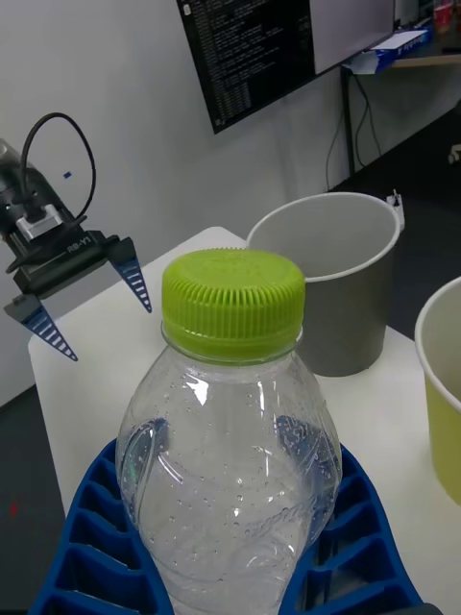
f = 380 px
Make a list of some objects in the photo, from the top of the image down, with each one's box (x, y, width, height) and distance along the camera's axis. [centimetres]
1. black monitor: [177, 0, 218, 133]; 147.1 cm
2. gray bucket: [247, 193, 153, 184]; 62.3 cm

